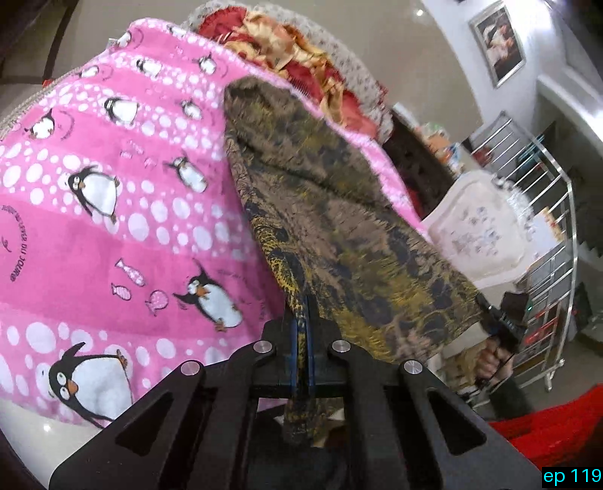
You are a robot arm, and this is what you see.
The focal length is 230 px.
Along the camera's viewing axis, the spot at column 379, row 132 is 1272 mm out.
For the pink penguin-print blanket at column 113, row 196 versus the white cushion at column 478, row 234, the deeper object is the white cushion.
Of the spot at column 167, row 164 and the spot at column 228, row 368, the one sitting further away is the spot at column 167, row 164.
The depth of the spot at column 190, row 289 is 158 mm.
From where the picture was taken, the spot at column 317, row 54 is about 803 mm away.
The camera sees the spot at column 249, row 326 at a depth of 175 mm.
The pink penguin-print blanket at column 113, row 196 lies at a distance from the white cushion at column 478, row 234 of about 1039 mm.
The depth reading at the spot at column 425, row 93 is 1362 mm.
